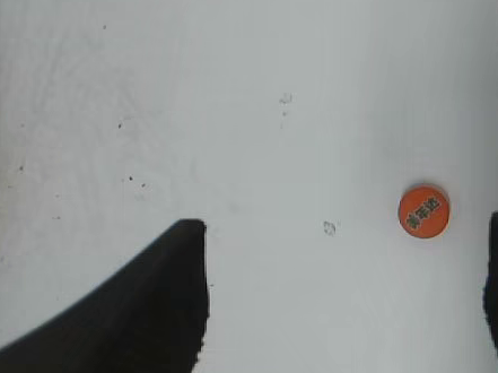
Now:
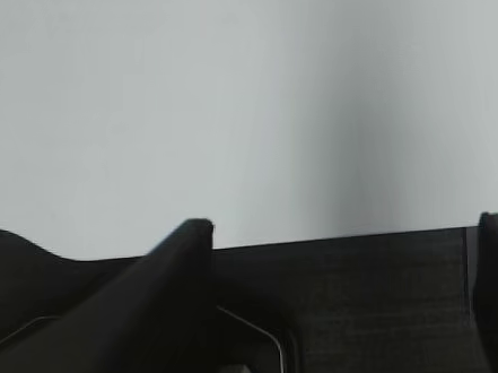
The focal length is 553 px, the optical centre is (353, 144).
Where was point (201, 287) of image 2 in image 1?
on the gripper
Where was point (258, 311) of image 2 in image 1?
out of view
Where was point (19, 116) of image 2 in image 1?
out of view
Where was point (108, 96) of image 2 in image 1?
out of view
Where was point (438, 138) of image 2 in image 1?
out of view
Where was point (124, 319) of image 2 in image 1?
on the gripper
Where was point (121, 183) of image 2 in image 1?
out of view
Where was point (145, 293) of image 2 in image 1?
on the gripper
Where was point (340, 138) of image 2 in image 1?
out of view
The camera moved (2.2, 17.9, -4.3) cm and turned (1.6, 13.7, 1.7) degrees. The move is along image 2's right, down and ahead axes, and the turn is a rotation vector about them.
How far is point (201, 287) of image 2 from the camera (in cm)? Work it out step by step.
Match in image 1: it moves with the camera, so can't triangulate
Depth by eye ≈ 10.7 cm
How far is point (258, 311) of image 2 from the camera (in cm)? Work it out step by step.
Match in image 1: out of view, so can't triangulate
Depth by eye ≈ 95.4 cm
